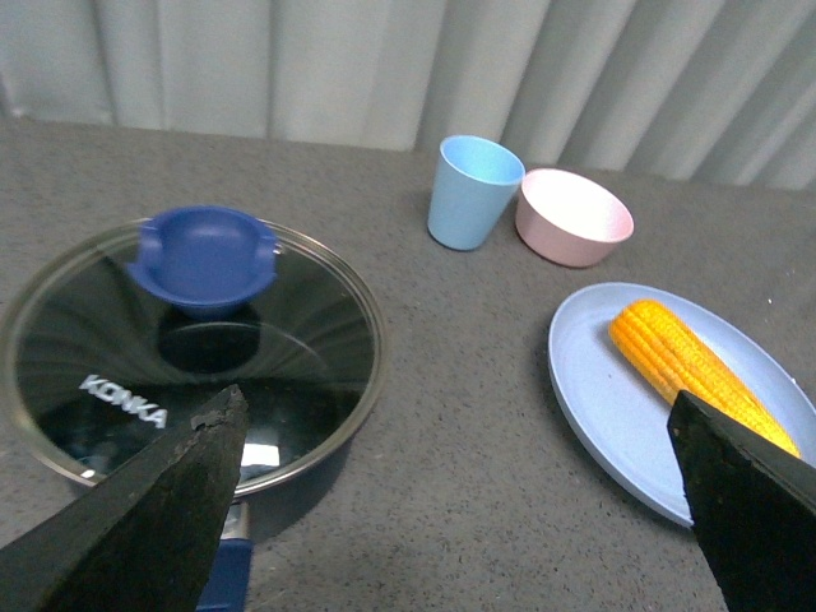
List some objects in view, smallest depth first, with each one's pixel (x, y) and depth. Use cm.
1. light blue plate: [616, 415]; 37.5 cm
2. yellow corn cob: [654, 339]; 37.5 cm
3. light blue cup: [486, 227]; 46.3 cm
4. pink cup: [566, 218]; 55.5 cm

